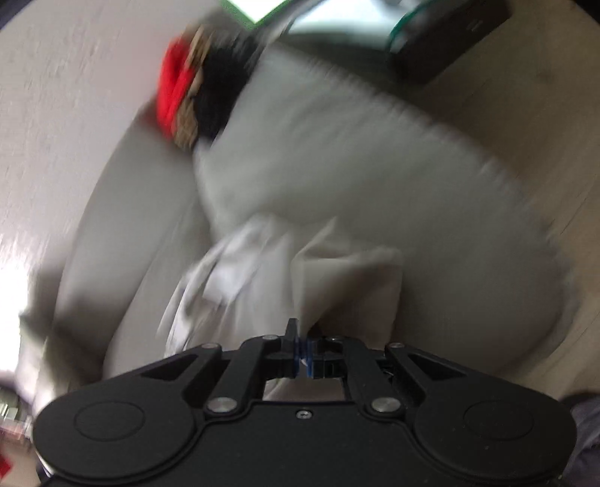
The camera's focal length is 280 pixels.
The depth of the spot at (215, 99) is 39.4cm.
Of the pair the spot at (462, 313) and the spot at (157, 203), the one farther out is the spot at (157, 203).
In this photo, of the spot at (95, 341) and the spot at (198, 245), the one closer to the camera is the spot at (198, 245).
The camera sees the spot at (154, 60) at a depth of 49.0cm.
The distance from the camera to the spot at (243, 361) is 7.9cm.
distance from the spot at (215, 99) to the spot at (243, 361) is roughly 45.4cm
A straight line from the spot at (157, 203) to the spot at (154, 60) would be 38.1cm long.
